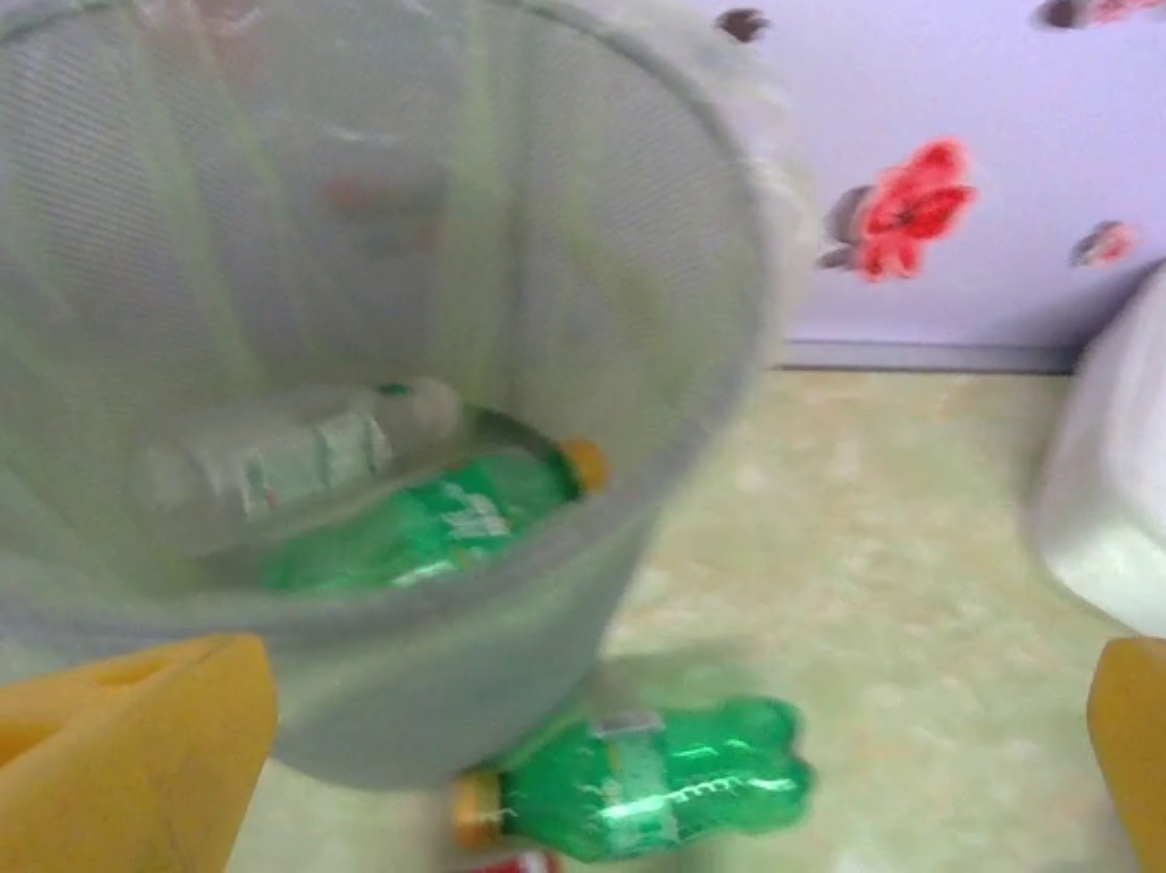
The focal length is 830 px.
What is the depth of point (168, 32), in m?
0.289
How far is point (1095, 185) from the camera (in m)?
0.525
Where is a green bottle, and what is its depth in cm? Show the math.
Pixel: (620, 788)
Edges: (452, 815), (799, 757)
Apparent span = √((799 − 452)² + (815 − 757)²) = 352 px
Physical span ≈ 15.7 cm
Depth = focal length × physical span ÷ apparent span = 830 × 15.7 ÷ 352 = 37.0 cm
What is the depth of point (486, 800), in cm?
36.2
